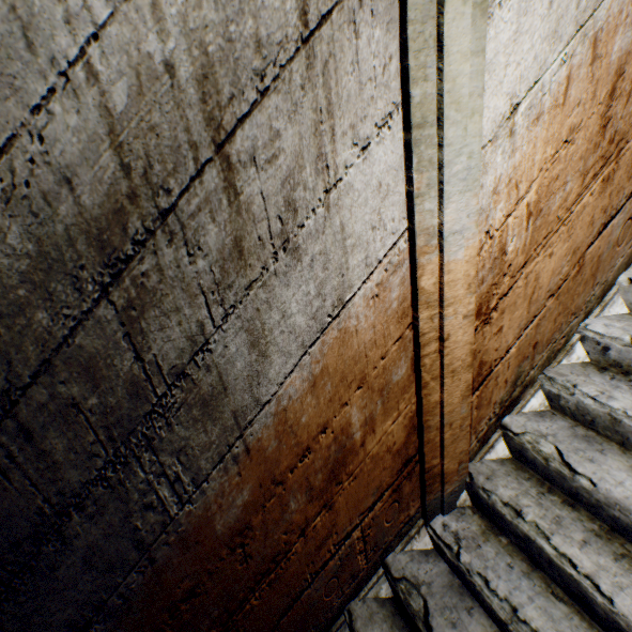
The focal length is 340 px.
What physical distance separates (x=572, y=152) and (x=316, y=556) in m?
1.88

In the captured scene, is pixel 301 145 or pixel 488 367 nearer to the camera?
pixel 301 145

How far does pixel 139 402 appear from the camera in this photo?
2.93 ft

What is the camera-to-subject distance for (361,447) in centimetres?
133

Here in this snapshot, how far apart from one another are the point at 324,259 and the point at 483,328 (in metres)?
0.81

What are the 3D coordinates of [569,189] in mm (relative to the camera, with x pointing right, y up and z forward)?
(980, 487, 1349)

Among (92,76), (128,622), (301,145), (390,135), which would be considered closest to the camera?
(92,76)

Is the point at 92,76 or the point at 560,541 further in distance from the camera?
the point at 560,541

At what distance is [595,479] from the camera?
136cm

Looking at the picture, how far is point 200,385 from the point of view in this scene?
3.12ft

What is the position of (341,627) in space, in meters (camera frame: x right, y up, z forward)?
(0.13, -1.55, 1.67)

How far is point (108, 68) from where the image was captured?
0.60m

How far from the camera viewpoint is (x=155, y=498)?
101 cm

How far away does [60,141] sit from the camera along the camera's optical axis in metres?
0.60

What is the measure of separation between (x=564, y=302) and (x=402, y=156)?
1147mm

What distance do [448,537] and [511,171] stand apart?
5.17ft

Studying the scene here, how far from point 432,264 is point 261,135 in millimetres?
651

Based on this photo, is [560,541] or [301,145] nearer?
[301,145]

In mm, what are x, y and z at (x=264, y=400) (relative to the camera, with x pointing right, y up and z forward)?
(-161, -264, 1061)

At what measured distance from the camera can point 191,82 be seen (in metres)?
0.69

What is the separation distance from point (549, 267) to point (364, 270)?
0.92 m

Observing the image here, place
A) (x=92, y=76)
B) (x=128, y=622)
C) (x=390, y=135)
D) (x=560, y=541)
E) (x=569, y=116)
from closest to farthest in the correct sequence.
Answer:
(x=92, y=76), (x=390, y=135), (x=128, y=622), (x=569, y=116), (x=560, y=541)

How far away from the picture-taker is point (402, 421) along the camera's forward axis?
54.4 inches
